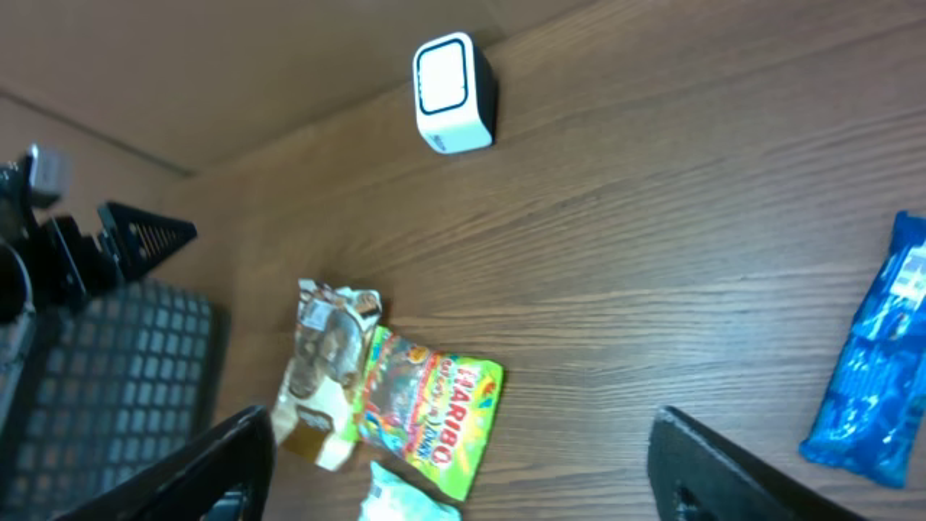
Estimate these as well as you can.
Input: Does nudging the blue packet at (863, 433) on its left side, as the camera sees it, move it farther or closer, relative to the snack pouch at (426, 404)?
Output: farther
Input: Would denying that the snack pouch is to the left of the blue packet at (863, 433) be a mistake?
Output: yes
